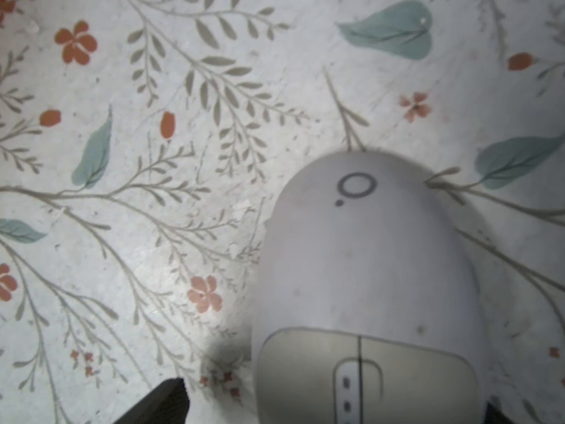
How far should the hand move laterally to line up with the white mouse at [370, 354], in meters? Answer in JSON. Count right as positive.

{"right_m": 0.013}

